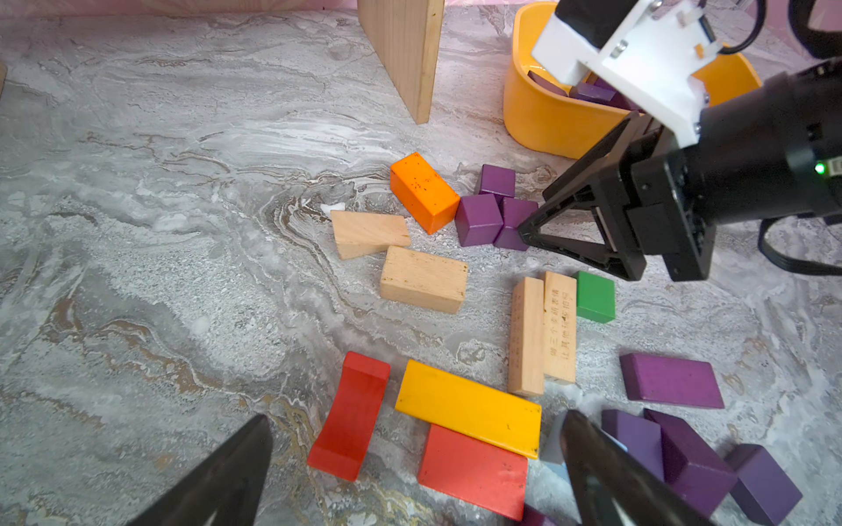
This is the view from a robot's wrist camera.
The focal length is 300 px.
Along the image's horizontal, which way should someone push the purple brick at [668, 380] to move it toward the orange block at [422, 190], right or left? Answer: Left
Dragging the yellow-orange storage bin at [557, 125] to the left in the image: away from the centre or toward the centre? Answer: Toward the centre
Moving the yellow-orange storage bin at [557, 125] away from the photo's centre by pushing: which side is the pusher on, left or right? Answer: Left
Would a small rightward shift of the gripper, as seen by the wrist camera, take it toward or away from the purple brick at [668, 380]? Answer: Toward
